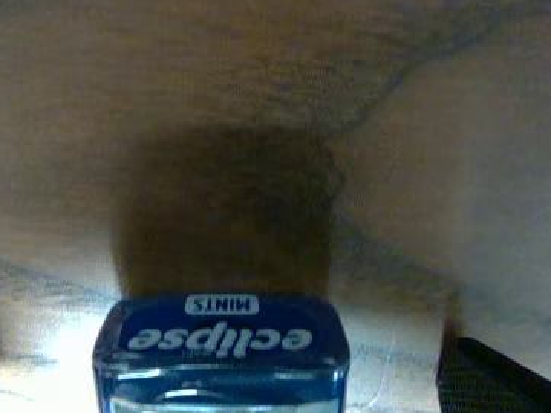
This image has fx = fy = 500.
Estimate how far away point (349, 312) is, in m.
0.093
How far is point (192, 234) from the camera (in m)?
0.089
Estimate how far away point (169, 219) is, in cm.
8.9
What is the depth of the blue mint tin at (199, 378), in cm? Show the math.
Real size: about 3.7 cm
Endpoints: (95, 378), (346, 378)
Size in pixels = 346 - 95 = 251 px
Distance = focal length * real size / size in pixels = 500 * 3.7 / 251 = 7.4 cm
